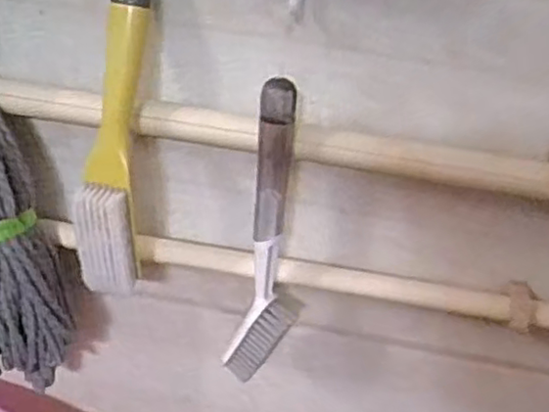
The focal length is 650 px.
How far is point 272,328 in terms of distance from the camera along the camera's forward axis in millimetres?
486

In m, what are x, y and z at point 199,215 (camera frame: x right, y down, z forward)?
(-0.061, 0.008, 0.531)

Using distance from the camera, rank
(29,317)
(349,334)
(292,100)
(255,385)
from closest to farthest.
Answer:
(292,100) → (29,317) → (349,334) → (255,385)

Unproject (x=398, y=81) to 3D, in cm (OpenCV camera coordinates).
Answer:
(8.7, -8.7, 46.4)

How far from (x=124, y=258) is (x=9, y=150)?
11.1 centimetres

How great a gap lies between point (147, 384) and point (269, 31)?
381 millimetres

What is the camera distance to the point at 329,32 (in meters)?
0.442

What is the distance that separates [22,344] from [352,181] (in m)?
0.288

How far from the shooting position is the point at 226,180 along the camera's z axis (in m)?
0.505

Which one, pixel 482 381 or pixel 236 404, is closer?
pixel 482 381

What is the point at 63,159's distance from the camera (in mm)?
514

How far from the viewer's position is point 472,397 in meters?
0.584

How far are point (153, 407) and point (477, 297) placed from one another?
0.355m

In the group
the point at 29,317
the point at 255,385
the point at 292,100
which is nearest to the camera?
the point at 292,100

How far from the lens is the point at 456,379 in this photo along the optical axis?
22.53 inches

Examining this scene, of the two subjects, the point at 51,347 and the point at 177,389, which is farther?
the point at 177,389

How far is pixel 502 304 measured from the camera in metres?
0.487

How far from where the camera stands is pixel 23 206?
18.81 inches

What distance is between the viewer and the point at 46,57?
1.573 ft

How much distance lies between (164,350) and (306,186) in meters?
0.235

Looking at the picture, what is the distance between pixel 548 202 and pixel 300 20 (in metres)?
0.204

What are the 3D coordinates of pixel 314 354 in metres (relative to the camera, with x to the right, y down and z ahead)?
(0.036, 0.134, 0.586)
